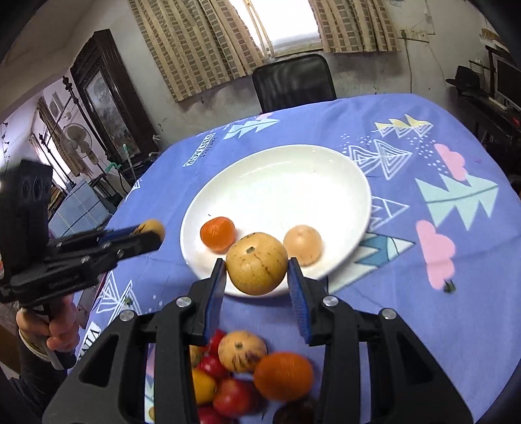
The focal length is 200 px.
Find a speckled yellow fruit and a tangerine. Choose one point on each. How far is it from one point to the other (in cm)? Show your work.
Speckled yellow fruit: pixel (257, 259), depth ≈ 10.5 cm
Tangerine: pixel (283, 376), depth ≈ 10.6 cm
Gap across the image ≈ 9.2 cm
Depth gap = 10.6 - 10.5 = 0.1 cm
Distance = sqrt(gap across the image^2 + depth gap^2) = sqrt(9.2^2 + 0.1^2) = 9.2 cm
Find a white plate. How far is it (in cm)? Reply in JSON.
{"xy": [277, 189], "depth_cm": 30.5}
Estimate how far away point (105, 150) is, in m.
1.481
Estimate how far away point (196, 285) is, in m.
0.092
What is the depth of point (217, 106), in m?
1.282
